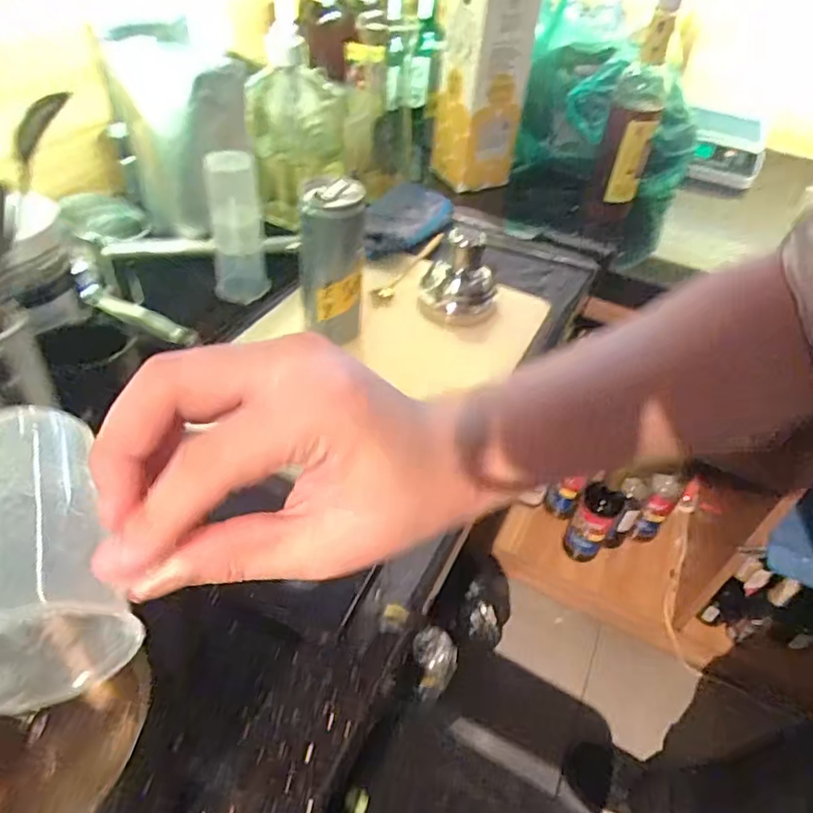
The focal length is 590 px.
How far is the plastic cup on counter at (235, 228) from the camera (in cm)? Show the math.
Edge pixels: (229, 150), (244, 305)
Actual size ≈ 15.6 cm
Size in the image = √((244 − 229)² + (305 − 150)²) = 156 px
Distance from the camera = focal length × actual size / size in the image = 590 × 15.6 / 156 = 59.0 cm
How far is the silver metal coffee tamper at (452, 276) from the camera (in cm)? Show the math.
Edge pixels: (457, 226), (457, 326)
Actual size ≈ 10.3 cm
Size in the image = 326 − 226 = 100 px
Distance from the camera = focal length × actual size / size in the image = 590 × 10.3 / 100 = 60.8 cm
